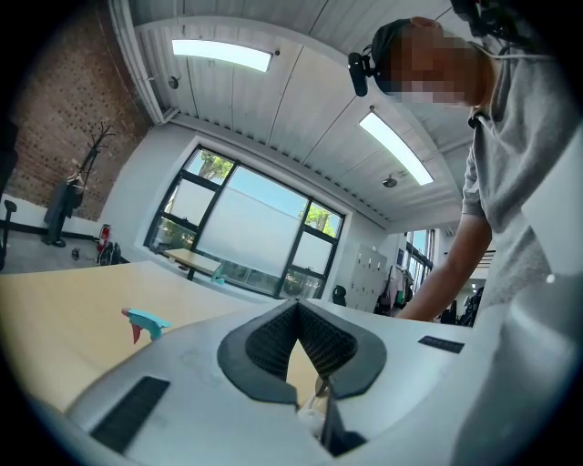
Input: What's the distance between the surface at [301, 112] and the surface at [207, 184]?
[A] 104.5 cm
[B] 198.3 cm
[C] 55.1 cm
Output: [B] 198.3 cm
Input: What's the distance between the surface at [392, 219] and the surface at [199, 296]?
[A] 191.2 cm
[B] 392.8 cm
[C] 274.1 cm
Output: [B] 392.8 cm
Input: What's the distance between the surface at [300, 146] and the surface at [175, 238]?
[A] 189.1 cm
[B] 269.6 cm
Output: [B] 269.6 cm
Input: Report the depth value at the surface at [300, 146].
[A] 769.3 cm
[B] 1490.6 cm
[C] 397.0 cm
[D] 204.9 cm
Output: [D] 204.9 cm
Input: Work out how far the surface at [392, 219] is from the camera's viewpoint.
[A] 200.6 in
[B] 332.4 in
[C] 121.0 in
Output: [C] 121.0 in
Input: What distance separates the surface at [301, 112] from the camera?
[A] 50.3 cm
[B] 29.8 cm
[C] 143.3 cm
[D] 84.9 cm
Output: [C] 143.3 cm
